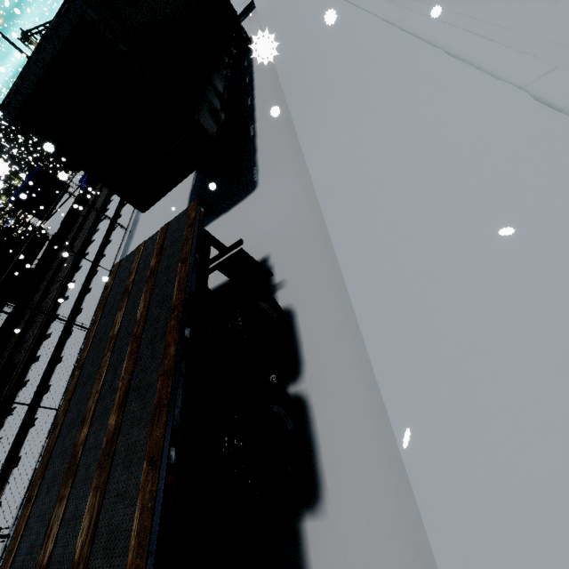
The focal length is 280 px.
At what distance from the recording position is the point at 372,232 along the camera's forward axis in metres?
3.34

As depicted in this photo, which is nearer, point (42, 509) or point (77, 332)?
point (42, 509)

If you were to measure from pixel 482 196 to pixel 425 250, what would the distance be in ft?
2.40

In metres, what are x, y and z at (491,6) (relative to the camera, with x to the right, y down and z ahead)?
(3.29, -4.43, 4.53)

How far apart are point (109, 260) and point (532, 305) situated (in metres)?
10.6

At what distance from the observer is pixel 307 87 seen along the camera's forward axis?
6.62 m

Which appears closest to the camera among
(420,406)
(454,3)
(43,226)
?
(420,406)

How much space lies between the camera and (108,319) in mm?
3838

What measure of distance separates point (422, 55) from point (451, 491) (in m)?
5.74

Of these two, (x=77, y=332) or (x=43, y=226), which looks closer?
(x=77, y=332)

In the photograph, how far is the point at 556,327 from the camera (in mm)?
1968

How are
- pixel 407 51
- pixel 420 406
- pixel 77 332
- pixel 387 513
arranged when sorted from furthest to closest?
pixel 77 332, pixel 407 51, pixel 387 513, pixel 420 406

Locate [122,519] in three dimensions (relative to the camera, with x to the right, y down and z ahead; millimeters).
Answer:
(-1111, 1610, 1947)

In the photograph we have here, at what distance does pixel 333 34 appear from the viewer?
7.30 m

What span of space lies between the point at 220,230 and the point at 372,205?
4094 mm

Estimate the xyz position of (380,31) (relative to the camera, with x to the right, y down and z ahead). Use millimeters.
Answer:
(1950, -5161, 5805)

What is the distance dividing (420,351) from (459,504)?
1025 mm

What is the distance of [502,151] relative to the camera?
2873 millimetres

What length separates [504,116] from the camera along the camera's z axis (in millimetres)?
3057

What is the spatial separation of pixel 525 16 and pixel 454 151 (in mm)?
2782

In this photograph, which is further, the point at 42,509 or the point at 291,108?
the point at 291,108

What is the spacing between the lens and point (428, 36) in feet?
15.2

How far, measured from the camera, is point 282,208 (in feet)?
18.4
